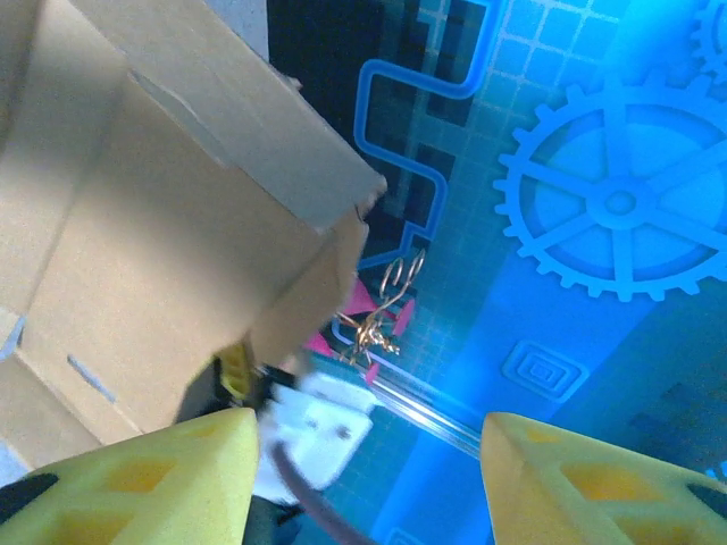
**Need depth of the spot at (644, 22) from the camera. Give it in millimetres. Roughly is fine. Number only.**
390

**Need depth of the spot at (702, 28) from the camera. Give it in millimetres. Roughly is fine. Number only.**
375

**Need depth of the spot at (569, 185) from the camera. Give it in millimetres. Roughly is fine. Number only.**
515

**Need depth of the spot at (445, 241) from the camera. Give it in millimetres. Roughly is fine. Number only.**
660

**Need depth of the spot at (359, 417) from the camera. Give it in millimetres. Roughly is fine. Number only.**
203

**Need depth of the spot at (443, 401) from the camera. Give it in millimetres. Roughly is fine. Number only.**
923

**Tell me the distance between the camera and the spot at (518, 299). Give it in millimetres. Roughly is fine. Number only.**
658

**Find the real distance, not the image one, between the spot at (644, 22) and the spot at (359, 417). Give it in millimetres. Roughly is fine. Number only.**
428

